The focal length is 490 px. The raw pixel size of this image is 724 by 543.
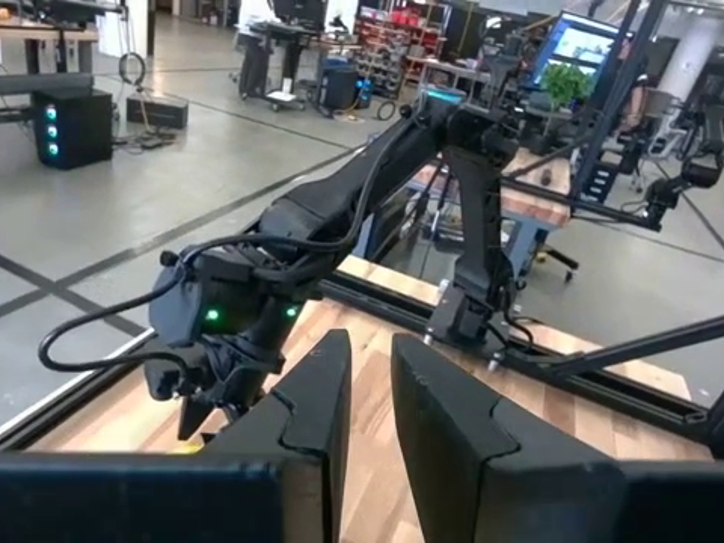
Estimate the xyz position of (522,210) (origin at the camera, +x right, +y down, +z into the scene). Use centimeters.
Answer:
(53.2, -20.4, 167.8)

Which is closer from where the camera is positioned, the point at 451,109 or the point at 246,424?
the point at 246,424

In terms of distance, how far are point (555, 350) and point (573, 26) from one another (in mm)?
2260

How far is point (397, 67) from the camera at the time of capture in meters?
5.33

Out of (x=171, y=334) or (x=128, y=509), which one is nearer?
(x=128, y=509)

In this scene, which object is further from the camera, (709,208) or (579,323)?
(709,208)

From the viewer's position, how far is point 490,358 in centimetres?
77.0

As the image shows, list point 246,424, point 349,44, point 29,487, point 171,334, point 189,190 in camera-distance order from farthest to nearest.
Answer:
1. point 349,44
2. point 189,190
3. point 171,334
4. point 246,424
5. point 29,487

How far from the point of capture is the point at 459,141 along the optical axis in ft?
1.61

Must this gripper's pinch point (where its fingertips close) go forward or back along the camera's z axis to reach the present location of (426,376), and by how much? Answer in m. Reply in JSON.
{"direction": "back", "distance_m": 0.027}

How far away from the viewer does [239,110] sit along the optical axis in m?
5.31

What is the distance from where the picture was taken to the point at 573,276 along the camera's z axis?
10.657 feet

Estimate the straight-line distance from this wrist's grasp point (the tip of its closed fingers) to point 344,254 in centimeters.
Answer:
32.1

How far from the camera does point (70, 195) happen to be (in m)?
2.88

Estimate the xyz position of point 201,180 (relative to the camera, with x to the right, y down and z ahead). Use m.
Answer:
(-1.189, -0.673, 3.524)

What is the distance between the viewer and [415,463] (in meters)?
0.09

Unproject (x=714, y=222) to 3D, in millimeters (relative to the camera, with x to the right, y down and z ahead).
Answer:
(3480, -486, 5094)

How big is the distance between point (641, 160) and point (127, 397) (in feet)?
7.89

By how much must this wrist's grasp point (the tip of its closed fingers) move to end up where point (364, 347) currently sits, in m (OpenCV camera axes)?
(0.000, 0.096, 0.640)

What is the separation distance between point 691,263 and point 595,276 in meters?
1.21

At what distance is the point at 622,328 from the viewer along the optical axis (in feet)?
9.02

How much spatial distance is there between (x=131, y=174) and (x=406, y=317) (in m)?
3.15

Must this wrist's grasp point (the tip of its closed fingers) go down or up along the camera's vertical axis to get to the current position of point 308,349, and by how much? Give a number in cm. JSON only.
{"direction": "down", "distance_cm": 9.4}

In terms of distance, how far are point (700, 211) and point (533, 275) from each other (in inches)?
129.49

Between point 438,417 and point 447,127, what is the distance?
17.02 inches

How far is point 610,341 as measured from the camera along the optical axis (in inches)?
102.45

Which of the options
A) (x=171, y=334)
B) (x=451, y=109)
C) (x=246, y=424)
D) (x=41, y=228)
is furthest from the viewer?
(x=41, y=228)
